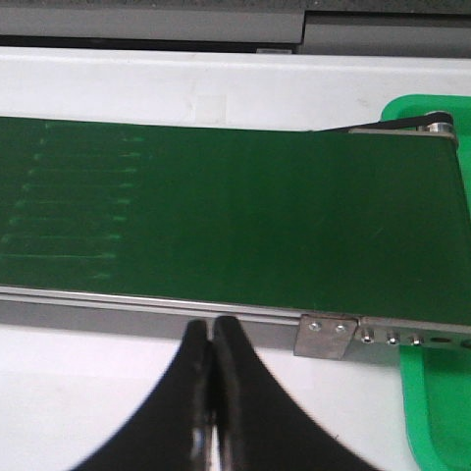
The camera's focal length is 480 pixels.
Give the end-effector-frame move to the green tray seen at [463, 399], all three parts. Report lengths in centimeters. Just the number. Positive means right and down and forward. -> [16.5, 15.2, 16.6]
